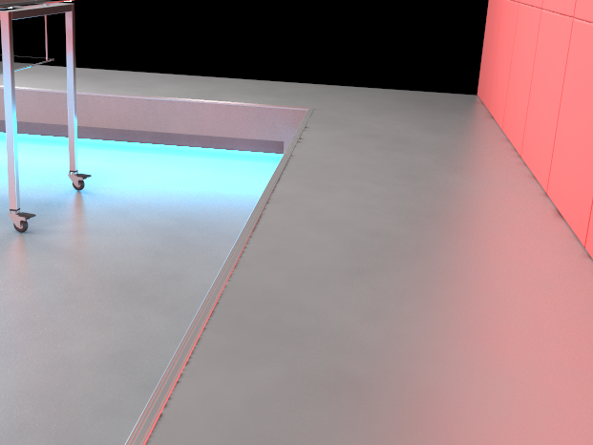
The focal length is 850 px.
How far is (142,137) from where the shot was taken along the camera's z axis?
4.00 metres

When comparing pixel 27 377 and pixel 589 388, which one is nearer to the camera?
pixel 589 388

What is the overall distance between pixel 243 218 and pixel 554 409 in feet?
5.90

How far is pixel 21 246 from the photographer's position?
2.53 metres

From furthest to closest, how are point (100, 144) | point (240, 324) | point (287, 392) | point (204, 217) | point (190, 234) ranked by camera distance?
point (100, 144)
point (204, 217)
point (190, 234)
point (240, 324)
point (287, 392)

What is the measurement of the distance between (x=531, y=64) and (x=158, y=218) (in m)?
1.37

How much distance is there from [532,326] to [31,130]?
3.08 metres

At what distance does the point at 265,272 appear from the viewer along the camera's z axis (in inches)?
68.1

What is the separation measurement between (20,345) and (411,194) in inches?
44.3

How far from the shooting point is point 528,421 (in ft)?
3.99

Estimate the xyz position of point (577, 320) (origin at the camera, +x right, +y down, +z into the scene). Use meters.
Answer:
(0.52, 0.18, 1.58)

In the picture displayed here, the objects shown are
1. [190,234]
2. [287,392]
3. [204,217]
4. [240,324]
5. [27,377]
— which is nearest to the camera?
[287,392]

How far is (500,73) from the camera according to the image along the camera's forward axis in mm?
3604

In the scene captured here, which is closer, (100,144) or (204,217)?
(204,217)

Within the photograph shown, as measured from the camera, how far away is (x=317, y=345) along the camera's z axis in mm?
1415

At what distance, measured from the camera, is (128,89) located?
3930mm

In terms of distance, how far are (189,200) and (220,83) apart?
1313 millimetres

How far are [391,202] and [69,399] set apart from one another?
102cm

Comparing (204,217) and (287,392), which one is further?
(204,217)

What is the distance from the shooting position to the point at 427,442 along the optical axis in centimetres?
114

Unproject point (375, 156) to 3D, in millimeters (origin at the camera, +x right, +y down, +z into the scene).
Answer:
(266, -222, 2848)

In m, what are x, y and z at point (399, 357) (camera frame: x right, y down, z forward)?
(0.17, 0.22, 1.39)

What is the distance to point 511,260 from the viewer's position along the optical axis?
6.22 ft
